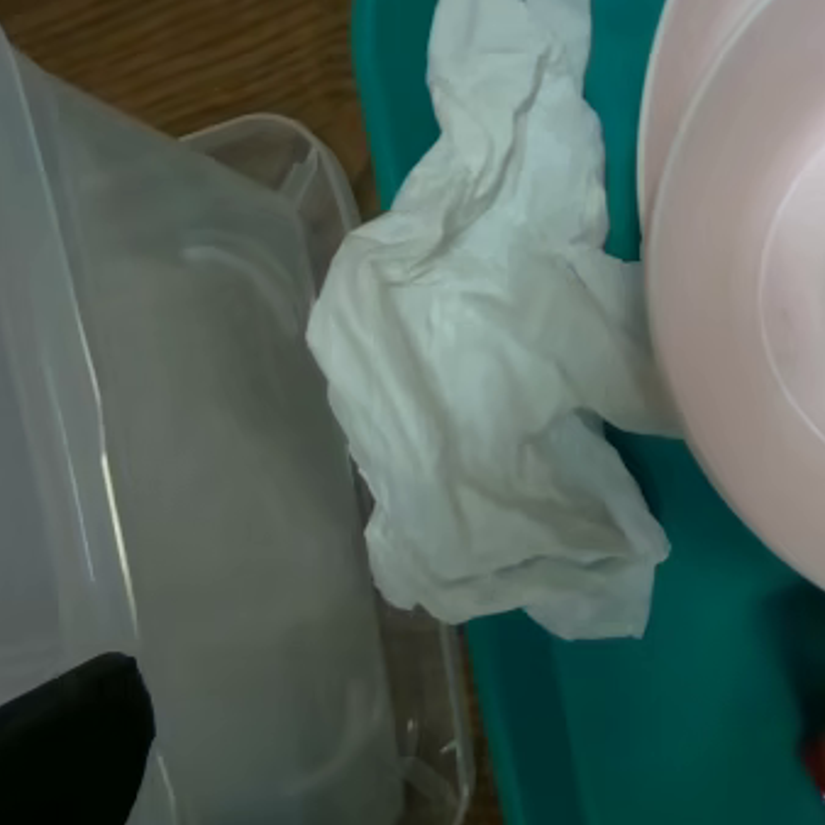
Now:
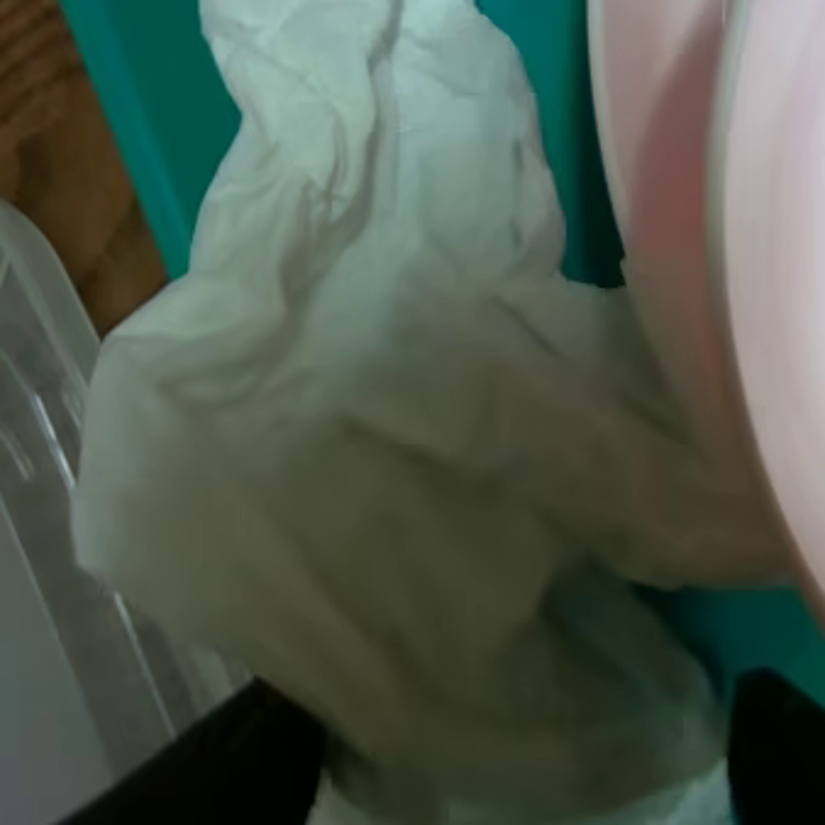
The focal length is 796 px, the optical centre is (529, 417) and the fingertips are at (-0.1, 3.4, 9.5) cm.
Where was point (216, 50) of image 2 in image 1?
[433, 93]
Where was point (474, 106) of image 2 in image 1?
[569, 149]
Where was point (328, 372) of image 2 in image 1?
[460, 278]
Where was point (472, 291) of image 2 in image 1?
[548, 250]
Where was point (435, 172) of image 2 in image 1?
[540, 181]
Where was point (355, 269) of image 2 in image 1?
[485, 226]
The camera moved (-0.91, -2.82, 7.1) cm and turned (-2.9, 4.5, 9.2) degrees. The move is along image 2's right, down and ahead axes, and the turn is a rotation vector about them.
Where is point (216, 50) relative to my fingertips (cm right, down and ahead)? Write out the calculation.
Same point in image 1: (433, 93)
Lens distortion: small
Corrected for the turn = (433, 93) rotated by (2.9, -4.5, -9.2) degrees = (310, 65)
Disparity in x = 310 - 216 = 94 px
Pixels from centre = 310 - 529 = -219 px
Depth = (focal length · move right - pixels from centre · move ahead) / disparity = (796 · (-0.91) - (-219) · 7.1) / 94 = (-724.36 - (-1554.9)) / 94 = 830.54 / 94 = 8.8 cm
Right of the camera = (x - centre x) · depth / focal length = (216 - 529) · 8.8 / 796 = -3.5 cm
Down from the camera = (y - centre y) · depth / focal length = (50 - 417) · 8.8 / 796 = -4.1 cm
From the fingertips = (right, down, depth) - fingertips = (-3.5, -4.1, 8.8) - (-0.1, 3.4, 9.5) = (-3.4, -7.5, -0.7) cm
Would closing now pinch that exact spot? no
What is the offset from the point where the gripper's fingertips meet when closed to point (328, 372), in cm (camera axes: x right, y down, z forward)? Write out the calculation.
Same point in image 1: (460, 278)
Lens distortion: small
Corrected for the turn = (460, 278) rotated by (2.9, -4.5, -9.2) degrees = (371, 253)
Disparity in y = 253 - 372 = -119 px
Pixels from centre = 253 - 417 = -164 px
Depth = (focal length · move down - pixels from centre · move ahead) / disparity = (796 · (-2.82) - (-164) · 7.1) / (-119) = (-2244.72 - (-1164.4)) / (-119) = -1080.32 / (-119) = 9.1 cm
Right of the camera = (x - centre x) · depth / focal length = (328 - 529) · 9.1 / 796 = -2.3 cm
Down from the camera = (y - centre y) · depth / focal length = (372 - 417) · 9.1 / 796 = -0.5 cm
From the fingertips = (right, down, depth) - fingertips = (-2.3, -0.5, 9.1) - (-0.1, 3.4, 9.5) = (-2.2, -3.9, -0.4) cm
Would closing now pinch that exact spot? no
